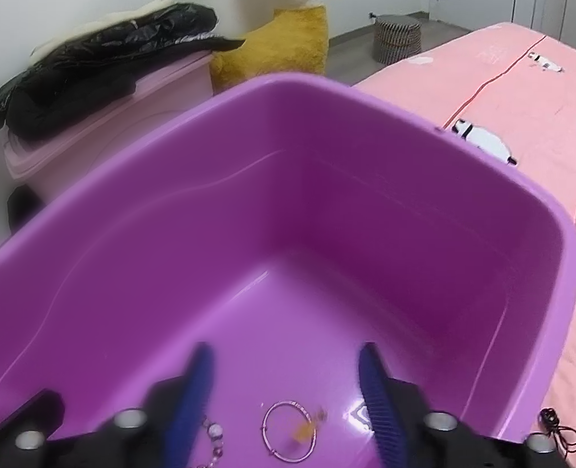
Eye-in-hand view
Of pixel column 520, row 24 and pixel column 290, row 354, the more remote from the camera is pixel column 520, row 24.
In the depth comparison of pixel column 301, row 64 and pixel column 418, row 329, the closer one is pixel column 418, row 329.
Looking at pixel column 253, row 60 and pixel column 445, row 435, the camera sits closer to pixel column 445, row 435.
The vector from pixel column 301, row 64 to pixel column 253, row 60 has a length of 0.247 m.
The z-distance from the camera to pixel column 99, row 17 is 1.002 m.
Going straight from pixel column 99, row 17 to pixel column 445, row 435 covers 1.493 m.
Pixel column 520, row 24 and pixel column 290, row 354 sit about 2.844 m from each other.
